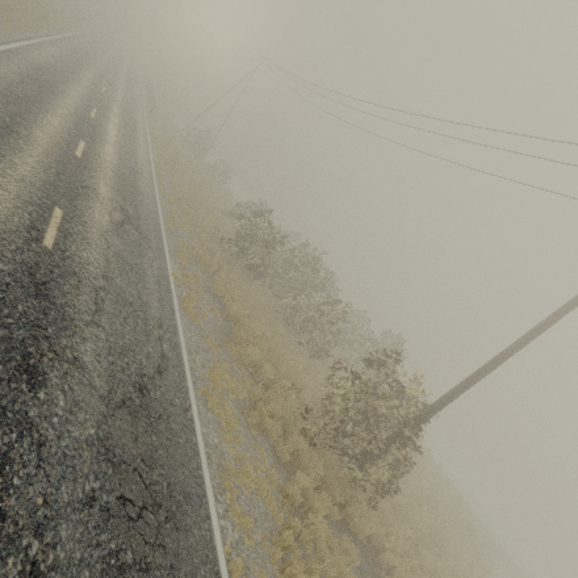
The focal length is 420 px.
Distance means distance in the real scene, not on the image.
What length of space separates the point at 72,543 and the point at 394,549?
10165 millimetres

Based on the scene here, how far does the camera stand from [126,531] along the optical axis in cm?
508

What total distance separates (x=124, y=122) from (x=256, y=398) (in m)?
17.4

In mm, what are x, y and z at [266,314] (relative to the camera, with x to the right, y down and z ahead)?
(-1016, 967, 17769)

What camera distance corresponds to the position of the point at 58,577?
13.4ft

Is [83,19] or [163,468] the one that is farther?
[83,19]

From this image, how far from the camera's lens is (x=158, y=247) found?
496 inches

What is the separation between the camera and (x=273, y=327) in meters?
17.2

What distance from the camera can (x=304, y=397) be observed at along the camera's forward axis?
1464cm

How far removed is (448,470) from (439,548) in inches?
739

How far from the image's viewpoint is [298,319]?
19.6m

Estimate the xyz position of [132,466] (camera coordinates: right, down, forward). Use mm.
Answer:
(-2106, 2323, 5786)

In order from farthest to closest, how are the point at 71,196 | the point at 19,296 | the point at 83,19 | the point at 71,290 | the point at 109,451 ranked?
the point at 83,19
the point at 71,196
the point at 71,290
the point at 19,296
the point at 109,451

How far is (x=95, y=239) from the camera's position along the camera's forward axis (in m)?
9.21

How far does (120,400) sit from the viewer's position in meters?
6.44

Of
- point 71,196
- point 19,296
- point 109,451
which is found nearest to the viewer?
point 109,451

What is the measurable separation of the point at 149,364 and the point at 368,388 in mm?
6144

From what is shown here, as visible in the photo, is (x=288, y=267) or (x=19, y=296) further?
(x=288, y=267)

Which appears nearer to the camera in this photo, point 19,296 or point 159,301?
point 19,296

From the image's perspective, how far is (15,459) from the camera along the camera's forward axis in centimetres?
441

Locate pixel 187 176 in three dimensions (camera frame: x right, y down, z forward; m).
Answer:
(-6.68, -7.39, 26.34)

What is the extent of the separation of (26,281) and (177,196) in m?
15.4
